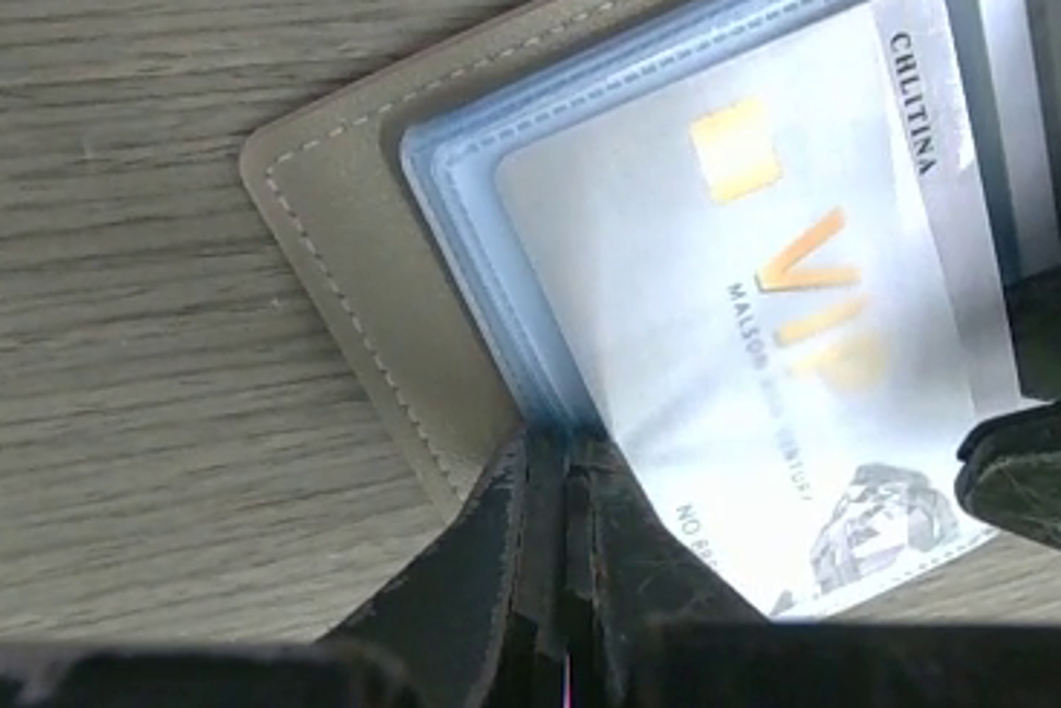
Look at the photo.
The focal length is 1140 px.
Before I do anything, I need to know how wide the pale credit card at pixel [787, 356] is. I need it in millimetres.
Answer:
54
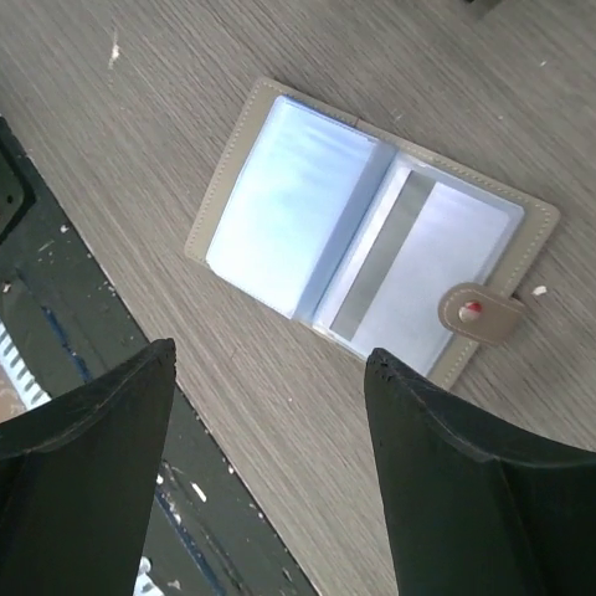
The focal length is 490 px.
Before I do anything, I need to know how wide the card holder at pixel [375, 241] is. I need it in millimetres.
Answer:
101
